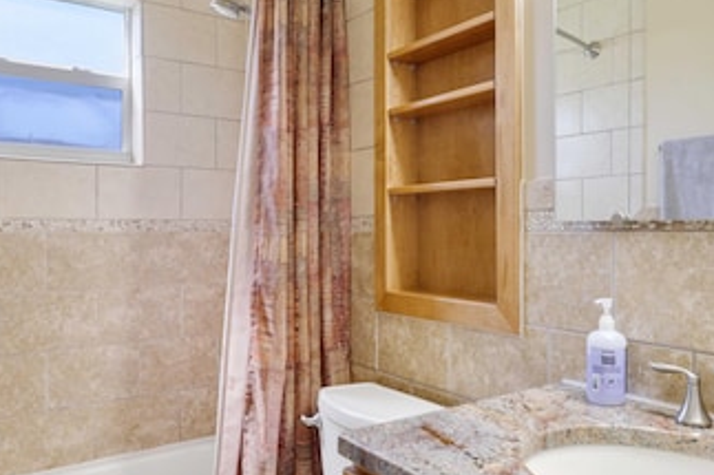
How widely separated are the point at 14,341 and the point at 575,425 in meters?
1.86

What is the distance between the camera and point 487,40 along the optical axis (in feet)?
5.27

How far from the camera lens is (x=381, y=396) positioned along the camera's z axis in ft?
5.38

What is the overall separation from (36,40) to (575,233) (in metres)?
1.99

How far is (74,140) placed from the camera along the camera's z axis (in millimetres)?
2211

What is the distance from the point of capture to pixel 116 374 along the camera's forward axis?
7.28 ft

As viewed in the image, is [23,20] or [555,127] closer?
[555,127]

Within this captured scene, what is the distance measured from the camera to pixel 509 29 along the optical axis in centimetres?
140

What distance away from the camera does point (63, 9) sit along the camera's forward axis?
87.5 inches

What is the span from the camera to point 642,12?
115cm

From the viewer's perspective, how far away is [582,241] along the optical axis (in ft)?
4.14

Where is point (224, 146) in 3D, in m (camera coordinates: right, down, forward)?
(-0.54, -0.37, 2.47)

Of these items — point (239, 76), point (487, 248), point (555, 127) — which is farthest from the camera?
point (239, 76)

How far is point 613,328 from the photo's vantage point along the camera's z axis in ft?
3.74

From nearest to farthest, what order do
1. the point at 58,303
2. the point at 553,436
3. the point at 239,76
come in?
the point at 553,436
the point at 58,303
the point at 239,76

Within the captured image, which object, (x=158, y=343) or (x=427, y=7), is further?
(x=158, y=343)

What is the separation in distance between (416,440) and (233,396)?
3.48 ft

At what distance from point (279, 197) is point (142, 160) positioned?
75 centimetres

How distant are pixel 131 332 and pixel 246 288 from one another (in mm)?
673

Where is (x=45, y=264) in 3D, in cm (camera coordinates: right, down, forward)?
(-109, 9, 210)

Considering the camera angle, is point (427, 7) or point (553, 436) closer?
point (553, 436)

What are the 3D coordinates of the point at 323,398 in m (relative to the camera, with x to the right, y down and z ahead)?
(-0.09, 0.45, 1.64)

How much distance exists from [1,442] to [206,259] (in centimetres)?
93
